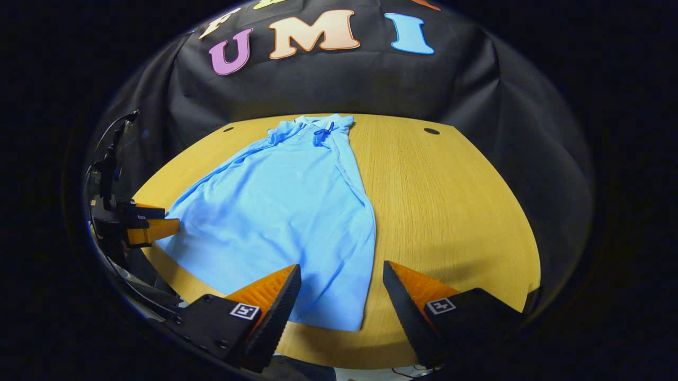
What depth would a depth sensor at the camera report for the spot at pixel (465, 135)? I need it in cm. Close to 58.2 centimeters.
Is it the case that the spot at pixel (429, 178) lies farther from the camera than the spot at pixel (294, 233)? Yes
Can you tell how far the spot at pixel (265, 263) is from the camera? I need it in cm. It's 16.6 centimeters away.
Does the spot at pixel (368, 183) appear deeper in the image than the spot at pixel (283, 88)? No
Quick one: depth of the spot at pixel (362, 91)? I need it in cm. It's about 52.3 centimeters away.
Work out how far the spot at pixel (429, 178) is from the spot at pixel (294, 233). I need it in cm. Just about 24.7 centimeters.
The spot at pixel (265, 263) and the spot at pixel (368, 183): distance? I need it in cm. They're about 19.9 centimeters apart.
